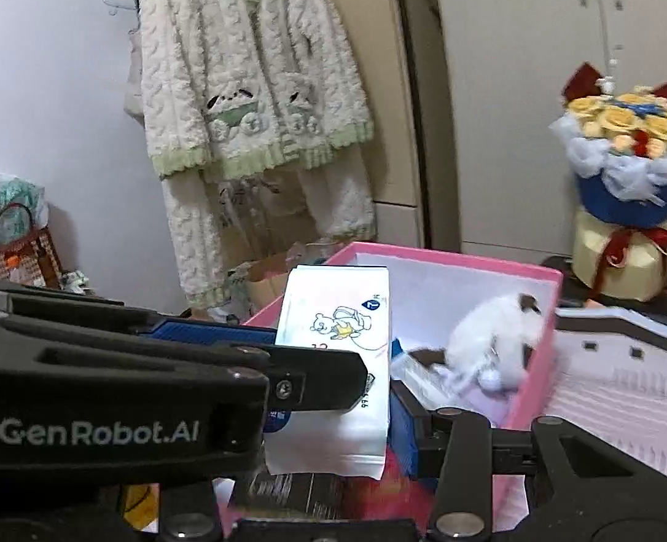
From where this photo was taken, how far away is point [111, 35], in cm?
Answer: Around 121.1 centimeters.
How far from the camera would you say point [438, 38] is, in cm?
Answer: Around 107.9 centimeters.
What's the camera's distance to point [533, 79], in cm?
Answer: Around 81.9 centimeters.
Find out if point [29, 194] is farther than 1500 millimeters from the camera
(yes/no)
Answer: No.
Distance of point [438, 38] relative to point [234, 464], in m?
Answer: Around 1.233 meters.
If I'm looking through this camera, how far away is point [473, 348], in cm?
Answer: Around 33.7 centimeters.
